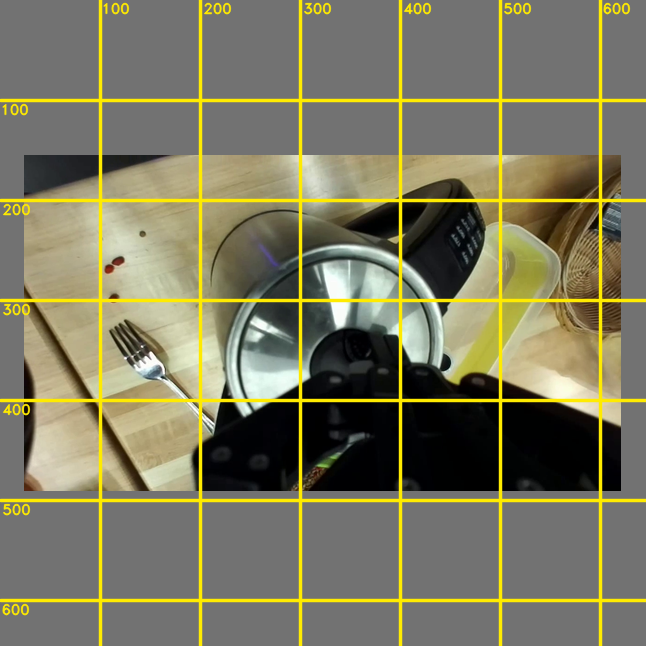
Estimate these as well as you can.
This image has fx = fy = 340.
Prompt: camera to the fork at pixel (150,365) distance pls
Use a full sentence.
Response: As far as I can tell, the fork at pixel (150,365) is 0.360 m from the camera.

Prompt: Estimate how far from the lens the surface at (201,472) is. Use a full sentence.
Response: The distance between the lens and the surface at (201,472) is 0.079 m.

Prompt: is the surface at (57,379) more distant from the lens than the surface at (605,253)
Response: No.

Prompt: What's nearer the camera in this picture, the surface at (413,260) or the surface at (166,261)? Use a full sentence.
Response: When the surface at (413,260) and the surface at (166,261) are compared by distance to the camera, the closer is the surface at (413,260).

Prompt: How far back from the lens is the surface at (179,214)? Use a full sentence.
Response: The distance from the camera to the surface at (179,214) is 0.333 m.

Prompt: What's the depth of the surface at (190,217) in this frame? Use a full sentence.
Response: Along the camera's viewing axis, the surface at (190,217) is 0.337 m out.

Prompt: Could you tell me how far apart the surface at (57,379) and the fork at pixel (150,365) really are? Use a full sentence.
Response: Going straight from the surface at (57,379) to the fork at pixel (150,365) covers 0.091 m.

